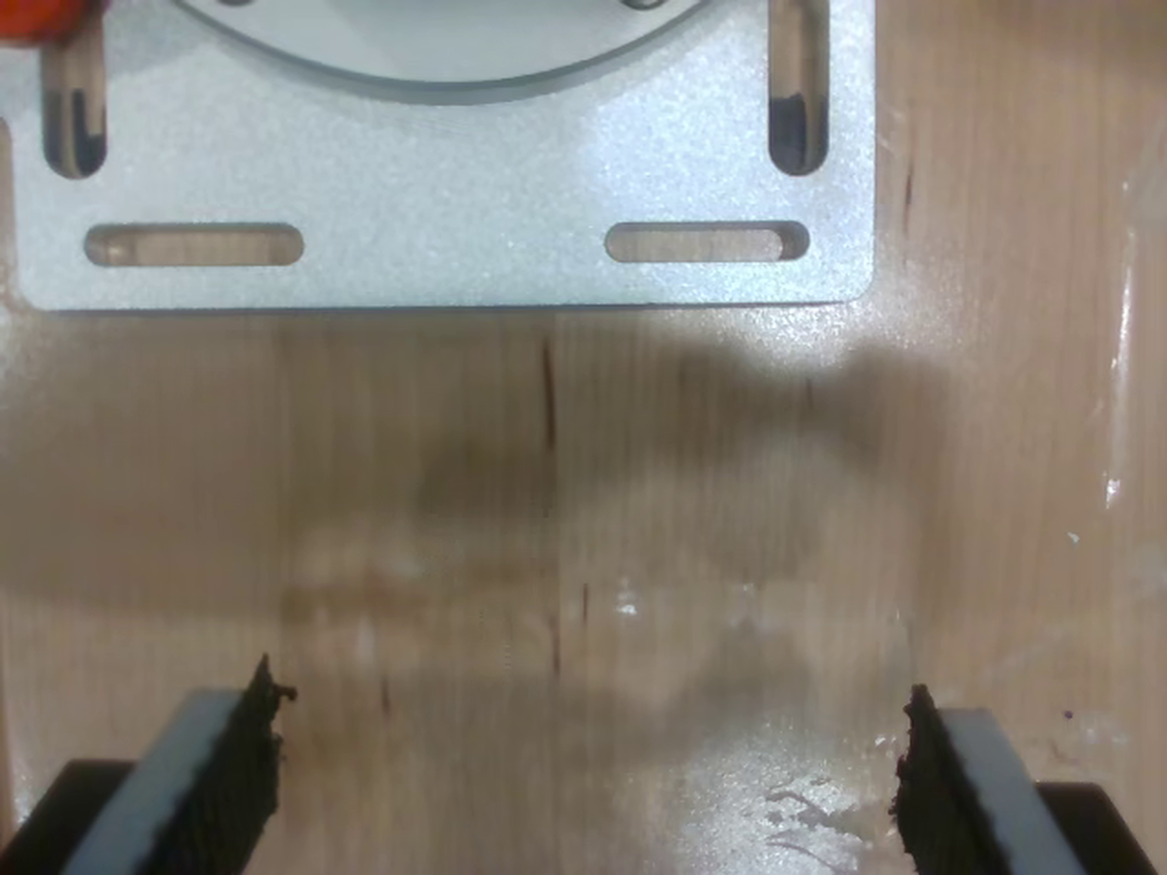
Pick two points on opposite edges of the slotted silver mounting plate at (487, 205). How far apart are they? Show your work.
Real size: about 12.2 cm
Edges: (15, 154), (874, 154)
Apparent size = 874 - 15 = 859 px
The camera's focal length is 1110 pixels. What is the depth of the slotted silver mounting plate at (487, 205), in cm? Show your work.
Depth = focal length * real size / apparent size = 1110 * 12.2 / 859 = 15.8 cm
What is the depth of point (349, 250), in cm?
16.0
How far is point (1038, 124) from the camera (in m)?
0.16
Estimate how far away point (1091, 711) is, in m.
0.17
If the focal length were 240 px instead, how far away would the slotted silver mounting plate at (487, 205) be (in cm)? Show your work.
Depth = focal length * real size / apparent size = 240 * 12.2 / 859 = 3.4 cm
